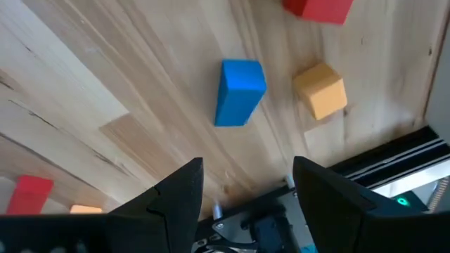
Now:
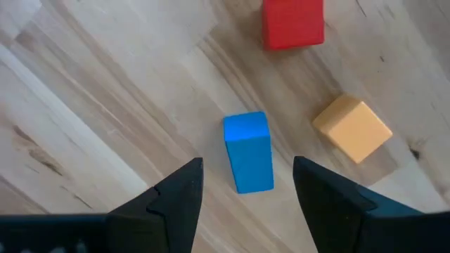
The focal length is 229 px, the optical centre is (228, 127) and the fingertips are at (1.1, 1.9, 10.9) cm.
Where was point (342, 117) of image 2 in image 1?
[324, 87]
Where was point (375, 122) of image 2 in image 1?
[342, 95]
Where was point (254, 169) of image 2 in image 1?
[238, 112]
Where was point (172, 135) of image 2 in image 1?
[166, 68]
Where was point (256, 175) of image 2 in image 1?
[235, 115]
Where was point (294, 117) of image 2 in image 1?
[281, 71]
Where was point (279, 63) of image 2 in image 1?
[290, 24]
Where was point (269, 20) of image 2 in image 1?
out of view
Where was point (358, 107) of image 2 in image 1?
[337, 83]
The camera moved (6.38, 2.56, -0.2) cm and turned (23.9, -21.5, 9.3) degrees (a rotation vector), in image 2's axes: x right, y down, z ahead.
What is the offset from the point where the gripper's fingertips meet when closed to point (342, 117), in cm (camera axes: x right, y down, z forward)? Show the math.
In image 1: (324, 87)
Lens distortion: small
Without the rotation = (324, 87) rotated by (-23.9, 21.5, -9.3) degrees = (449, 159)
Disparity in x = 449 - 342 = 107 px
Pixels from centre = 449 - 228 = 221 px
Depth = (focal length * move right - pixels from centre * move ahead) / disparity = (229 * 6.38 - 221 * (-0.2)) / 107 = (1461.02 - (-44.2)) / 107 = 1505.22 / 107 = 14.1 cm
Right of the camera = (x - centre x) * depth / focal length = (342 - 228) * 14.1 / 229 = 7.0 cm
Down from the camera = (y - centre y) * depth / focal length = (117 - 127) * 14.1 / 229 = -0.6 cm
Offset = (right, down, depth) - fingertips = (7.0, -0.6, 14.1) - (1.1, 1.9, 10.9) = (5.9, -2.5, 3.2) cm
Between the fingers? no
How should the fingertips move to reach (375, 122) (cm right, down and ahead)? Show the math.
In image 1: (342, 95)
Lens distortion: small
Without the rotation = (342, 95) rotated by (-23.9, 21.5, -9.3) degrees = (484, 165)
Disparity in x = 484 - 375 = 109 px
Pixels from centre = 484 - 228 = 256 px
Depth = (focal length * move right - pixels from centre * move ahead) / disparity = (229 * 6.38 - 256 * (-0.2)) / 109 = (1461.02 - (-51.2)) / 109 = 1512.22 / 109 = 13.9 cm
Right of the camera ~ 9.1 cm
Down from the camera ~ -0.3 cm
Offset = (right, down, depth) - fingertips = (9.1, -0.3, 13.9) - (1.1, 1.9, 10.9) = (8.0, -2.2, 3.0) cm
Between the fingers? no
